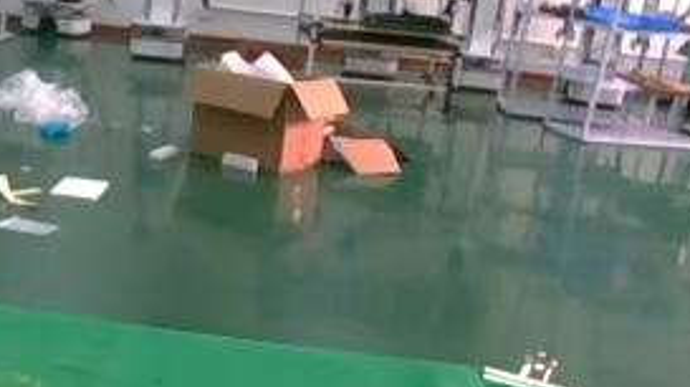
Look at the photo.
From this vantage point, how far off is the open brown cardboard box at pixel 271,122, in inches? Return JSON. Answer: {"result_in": 175.3}
